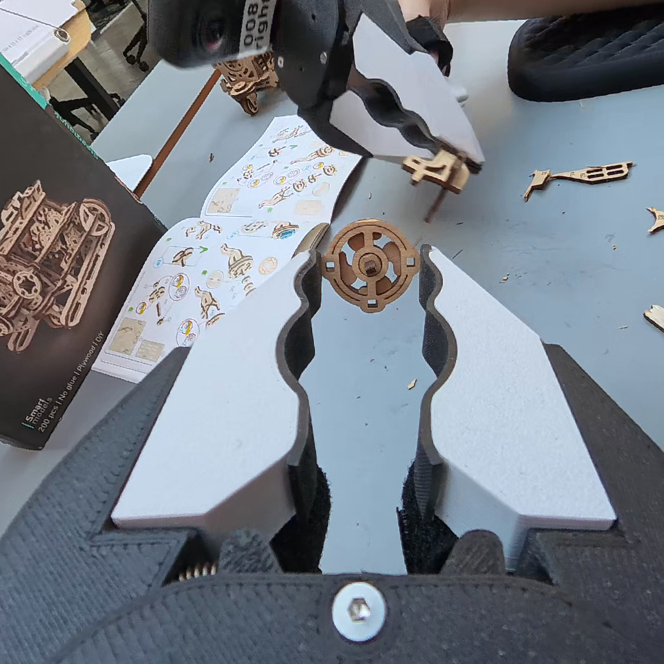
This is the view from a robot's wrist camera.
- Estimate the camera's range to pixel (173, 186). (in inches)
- 18.6 inches, roughly.
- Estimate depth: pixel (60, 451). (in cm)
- Pixel (60, 451) sits about 32.4 centimetres away.
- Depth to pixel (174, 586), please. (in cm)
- 5.7 centimetres, roughly.
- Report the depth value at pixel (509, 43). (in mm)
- It's roughly 382 millimetres from the lens.
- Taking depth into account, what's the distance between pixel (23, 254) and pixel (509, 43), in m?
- It comes to 0.425 metres.
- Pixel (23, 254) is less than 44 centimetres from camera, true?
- Yes.
